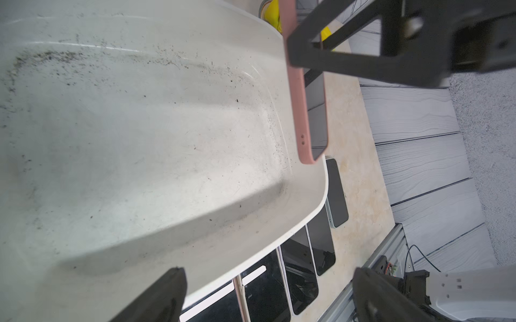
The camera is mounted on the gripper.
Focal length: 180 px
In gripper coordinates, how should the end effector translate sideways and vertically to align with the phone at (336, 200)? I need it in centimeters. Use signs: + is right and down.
[17.1, 16.6]

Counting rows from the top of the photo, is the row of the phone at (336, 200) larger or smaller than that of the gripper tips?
smaller

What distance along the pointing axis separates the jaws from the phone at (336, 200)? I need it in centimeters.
28.1

